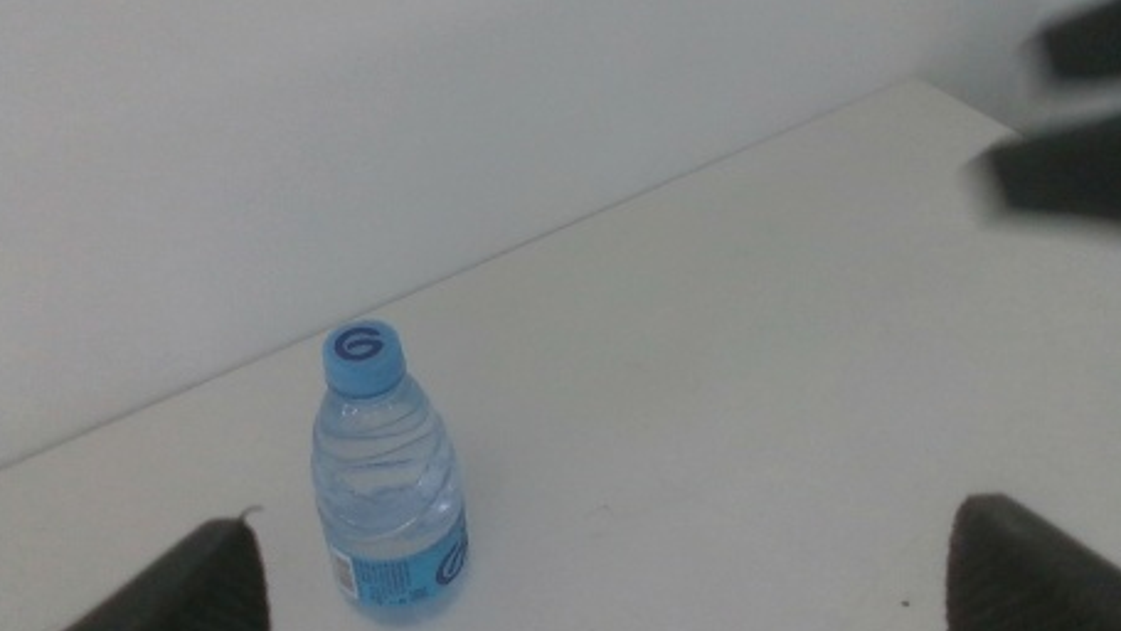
[INFO] the bottle at (x=385, y=469) grasp width (cm): 6.3
[INFO] distance camera to the bottle at (x=385, y=469) (cm): 46.5
